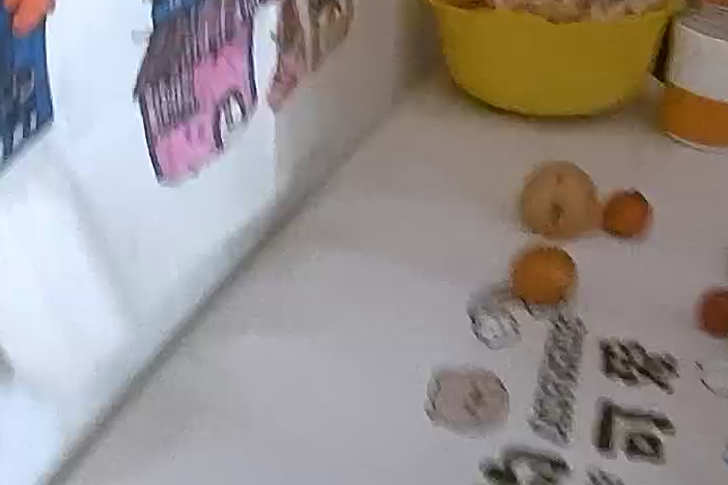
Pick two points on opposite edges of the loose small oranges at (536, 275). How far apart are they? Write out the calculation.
Real size ≈ 3.3 cm
Opposite edges: (509, 275), (577, 275)
Size in the image = 577 - 509 = 68 px
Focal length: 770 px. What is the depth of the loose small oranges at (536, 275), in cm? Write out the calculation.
Distance from the camera = focal length × real size / size in the image = 770 × 3.3 / 68 = 37.4 cm
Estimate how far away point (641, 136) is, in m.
0.57
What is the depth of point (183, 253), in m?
0.30
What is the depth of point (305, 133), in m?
0.41
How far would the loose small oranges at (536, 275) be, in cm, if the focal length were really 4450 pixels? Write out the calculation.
Distance from the camera = focal length × real size / size in the image = 4450 × 3.3 / 68 = 216.0 cm
